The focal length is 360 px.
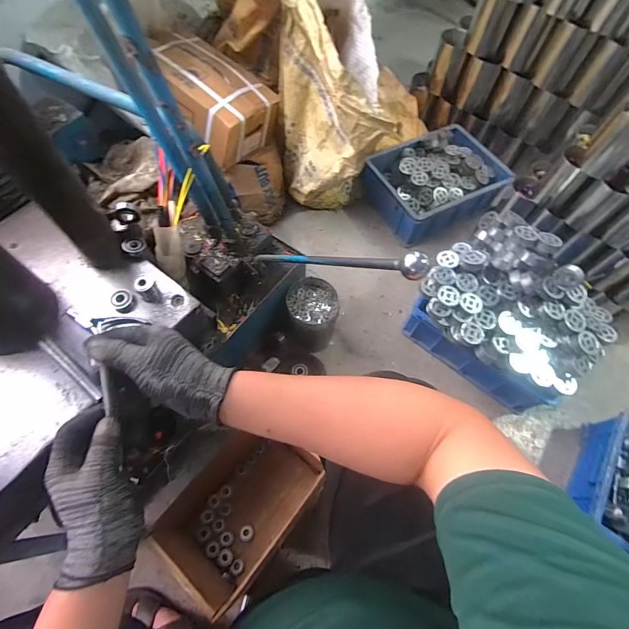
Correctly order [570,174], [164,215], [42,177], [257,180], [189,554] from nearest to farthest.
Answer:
[42,177]
[164,215]
[189,554]
[570,174]
[257,180]

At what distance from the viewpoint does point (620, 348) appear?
1083mm

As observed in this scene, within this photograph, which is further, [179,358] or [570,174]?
[570,174]

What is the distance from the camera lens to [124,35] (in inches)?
16.14

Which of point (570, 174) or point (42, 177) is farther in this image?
point (570, 174)

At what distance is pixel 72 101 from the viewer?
912 mm

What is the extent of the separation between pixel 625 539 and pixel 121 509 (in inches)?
36.88

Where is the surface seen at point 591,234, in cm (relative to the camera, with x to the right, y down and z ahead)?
(72.5, -20.9, 94.5)

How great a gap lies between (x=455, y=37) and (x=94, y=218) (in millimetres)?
1322

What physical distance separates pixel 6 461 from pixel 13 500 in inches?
2.03

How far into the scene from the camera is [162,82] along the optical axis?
17.95 inches

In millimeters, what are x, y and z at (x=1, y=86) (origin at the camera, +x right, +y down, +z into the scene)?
(-328, -239, 377)

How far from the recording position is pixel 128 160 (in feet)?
2.820

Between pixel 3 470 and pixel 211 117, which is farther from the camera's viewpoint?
pixel 211 117

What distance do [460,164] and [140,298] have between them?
1.100 m

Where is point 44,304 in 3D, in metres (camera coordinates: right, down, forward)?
(-0.412, -0.015, 0.550)

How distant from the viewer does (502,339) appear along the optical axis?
84.4 centimetres

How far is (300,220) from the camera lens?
1.300m

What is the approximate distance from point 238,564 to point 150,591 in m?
0.196

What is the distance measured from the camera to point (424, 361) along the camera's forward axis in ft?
3.361

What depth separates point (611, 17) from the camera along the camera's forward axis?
3.083 feet

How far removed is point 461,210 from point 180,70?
920 millimetres

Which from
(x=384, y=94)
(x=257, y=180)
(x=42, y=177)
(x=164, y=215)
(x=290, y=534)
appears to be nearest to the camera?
(x=42, y=177)
